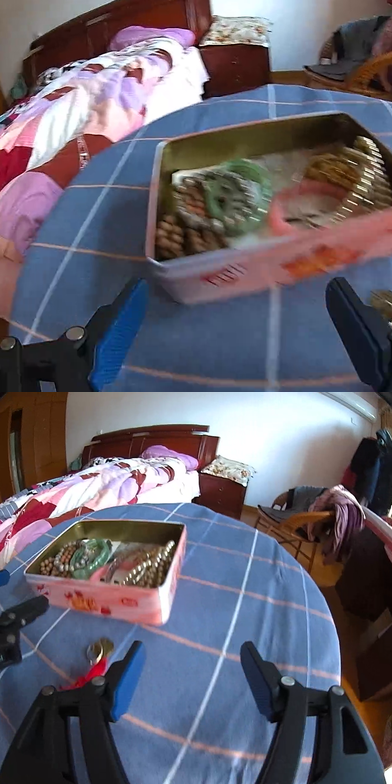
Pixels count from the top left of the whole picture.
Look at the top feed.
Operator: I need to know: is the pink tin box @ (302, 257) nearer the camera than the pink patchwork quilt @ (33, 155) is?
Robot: Yes
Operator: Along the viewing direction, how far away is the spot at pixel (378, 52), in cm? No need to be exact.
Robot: 76 centimetres
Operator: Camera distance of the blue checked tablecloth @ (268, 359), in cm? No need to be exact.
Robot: 13 centimetres
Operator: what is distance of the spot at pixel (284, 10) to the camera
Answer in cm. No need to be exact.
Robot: 173 centimetres
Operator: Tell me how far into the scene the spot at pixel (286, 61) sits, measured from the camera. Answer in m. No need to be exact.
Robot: 2.05 metres
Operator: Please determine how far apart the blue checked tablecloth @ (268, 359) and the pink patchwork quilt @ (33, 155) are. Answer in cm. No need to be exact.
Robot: 76 centimetres
